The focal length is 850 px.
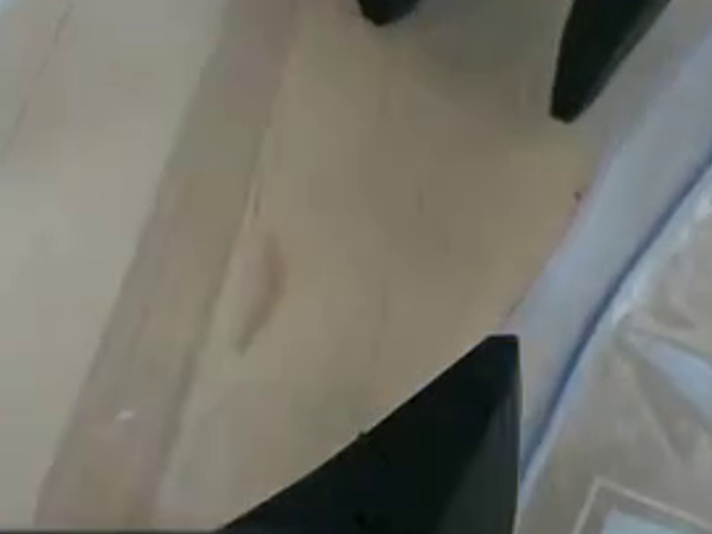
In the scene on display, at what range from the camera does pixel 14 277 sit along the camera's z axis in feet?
0.467

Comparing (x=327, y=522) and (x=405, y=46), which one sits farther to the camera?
(x=405, y=46)

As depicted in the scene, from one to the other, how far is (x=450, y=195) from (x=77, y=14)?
0.068 m

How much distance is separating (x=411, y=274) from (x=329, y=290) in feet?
0.042

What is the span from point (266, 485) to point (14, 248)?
53 mm

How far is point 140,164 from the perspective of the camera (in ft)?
0.476

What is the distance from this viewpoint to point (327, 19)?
0.488ft

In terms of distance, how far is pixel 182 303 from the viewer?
140 millimetres

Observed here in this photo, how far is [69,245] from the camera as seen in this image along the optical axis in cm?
14.3

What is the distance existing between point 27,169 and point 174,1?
36mm

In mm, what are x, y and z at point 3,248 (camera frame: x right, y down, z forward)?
(-52, -3, 144)

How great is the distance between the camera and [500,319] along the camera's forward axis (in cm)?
13.5

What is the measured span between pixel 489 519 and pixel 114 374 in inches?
3.04

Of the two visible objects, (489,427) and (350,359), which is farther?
(350,359)

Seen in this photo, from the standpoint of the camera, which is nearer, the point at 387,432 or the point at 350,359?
the point at 387,432

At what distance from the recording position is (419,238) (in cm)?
13.9

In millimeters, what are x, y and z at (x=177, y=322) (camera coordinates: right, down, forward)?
(-26, 8, 139)

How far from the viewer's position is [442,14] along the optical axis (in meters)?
0.148

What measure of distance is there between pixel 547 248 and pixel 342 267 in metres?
0.033

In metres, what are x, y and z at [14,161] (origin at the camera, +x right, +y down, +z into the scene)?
(-0.052, -0.017, 0.147)

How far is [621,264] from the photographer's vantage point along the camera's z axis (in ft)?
0.445
